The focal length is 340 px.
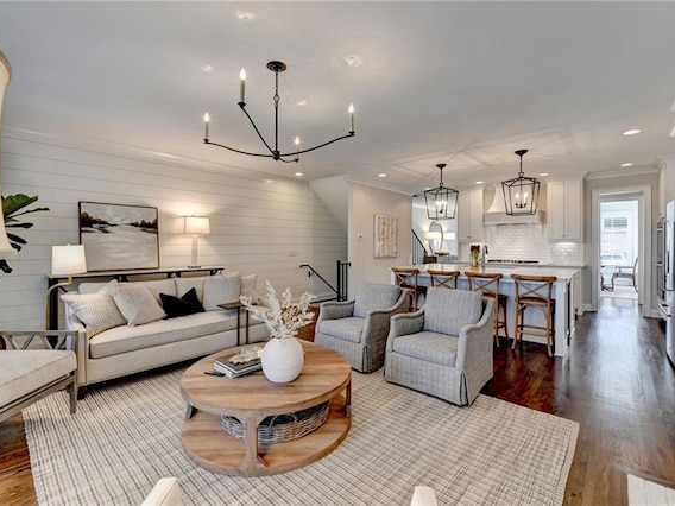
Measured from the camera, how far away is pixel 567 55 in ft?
7.57

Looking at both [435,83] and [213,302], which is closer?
[435,83]

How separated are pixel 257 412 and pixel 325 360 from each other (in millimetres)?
790

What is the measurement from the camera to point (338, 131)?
3.95 metres

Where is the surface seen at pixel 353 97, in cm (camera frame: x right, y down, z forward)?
(15, -137, 305)

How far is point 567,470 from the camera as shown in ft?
6.33

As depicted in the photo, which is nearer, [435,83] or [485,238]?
[435,83]

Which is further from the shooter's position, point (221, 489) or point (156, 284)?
point (156, 284)

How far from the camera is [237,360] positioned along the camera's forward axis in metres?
2.52

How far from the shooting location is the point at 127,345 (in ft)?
10.7

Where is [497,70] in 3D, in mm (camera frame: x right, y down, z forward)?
(1208, -1375, 2541)

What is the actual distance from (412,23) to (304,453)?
8.73ft

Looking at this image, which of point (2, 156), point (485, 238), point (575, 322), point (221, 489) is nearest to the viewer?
point (221, 489)

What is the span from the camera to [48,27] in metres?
2.19

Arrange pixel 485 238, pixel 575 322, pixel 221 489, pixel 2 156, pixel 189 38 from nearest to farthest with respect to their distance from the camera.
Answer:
pixel 221 489 < pixel 189 38 < pixel 2 156 < pixel 575 322 < pixel 485 238

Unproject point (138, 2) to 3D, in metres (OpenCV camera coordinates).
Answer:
(-1.09, -1.38, 1.95)

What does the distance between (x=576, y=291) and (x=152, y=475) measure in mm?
6041

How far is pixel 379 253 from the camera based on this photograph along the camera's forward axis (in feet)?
23.3

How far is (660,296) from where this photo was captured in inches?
185

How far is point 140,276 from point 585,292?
7520 mm

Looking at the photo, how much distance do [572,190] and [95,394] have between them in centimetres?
756

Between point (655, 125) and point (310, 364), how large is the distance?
4338 millimetres

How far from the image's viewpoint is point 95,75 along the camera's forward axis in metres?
2.76
